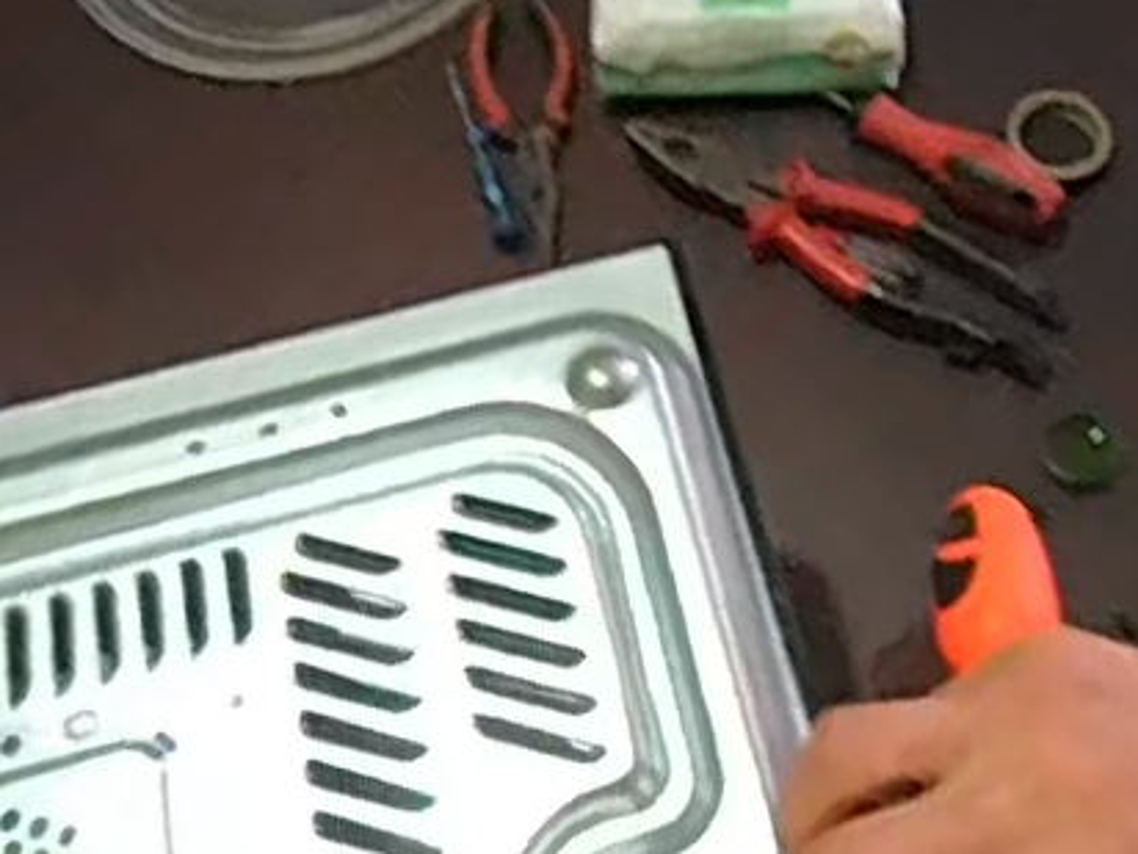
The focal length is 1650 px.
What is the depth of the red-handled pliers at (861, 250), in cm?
72.5
